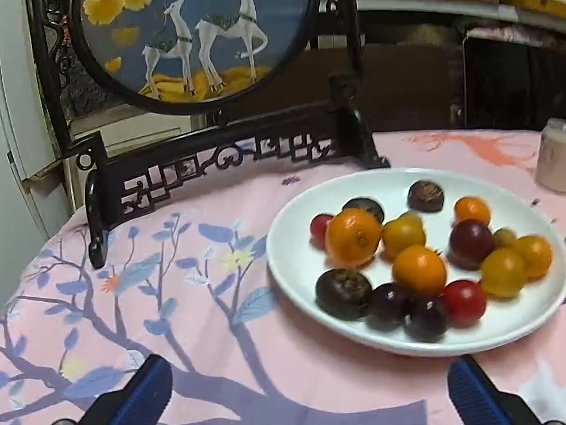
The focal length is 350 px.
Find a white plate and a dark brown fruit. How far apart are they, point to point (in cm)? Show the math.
White plate: pixel (297, 264), depth ≈ 28.5 cm
Dark brown fruit: pixel (341, 290), depth ≈ 23.1 cm
Offset across the image ≈ 3.5 cm
Depth offset = 28.5 - 23.1 = 5.4 cm
Total distance = √(offset across the image² + depth offset²) = √(3.5² + 5.4²) = 6.4 cm
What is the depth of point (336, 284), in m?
0.233
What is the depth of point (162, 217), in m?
0.406
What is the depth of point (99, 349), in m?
0.245
